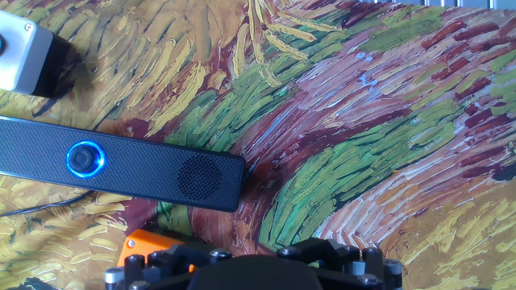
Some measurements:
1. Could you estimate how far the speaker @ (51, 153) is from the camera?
Around 364 mm.
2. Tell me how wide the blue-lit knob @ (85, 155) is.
I'd estimate 35 mm.
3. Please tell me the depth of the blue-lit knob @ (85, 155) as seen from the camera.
The camera is 359 mm from the blue-lit knob @ (85, 155).
